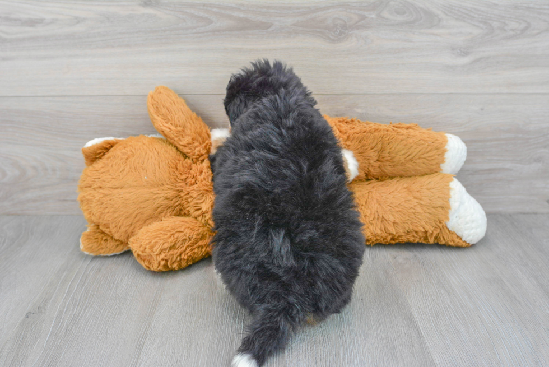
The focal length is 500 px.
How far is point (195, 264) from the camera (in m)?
0.693
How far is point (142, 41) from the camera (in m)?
0.718
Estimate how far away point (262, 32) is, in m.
0.710
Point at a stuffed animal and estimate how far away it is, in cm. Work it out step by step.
Pixel: (181, 187)
Opposite edges: (80, 190), (459, 184)
Size in the image = √((459 - 80)² + (190 - 184)²) = 379 px
Physical size ≈ 53.0 cm
Distance from the camera = focal length × physical size / size in the image = 500 × 53.0 / 379 = 69.9 cm
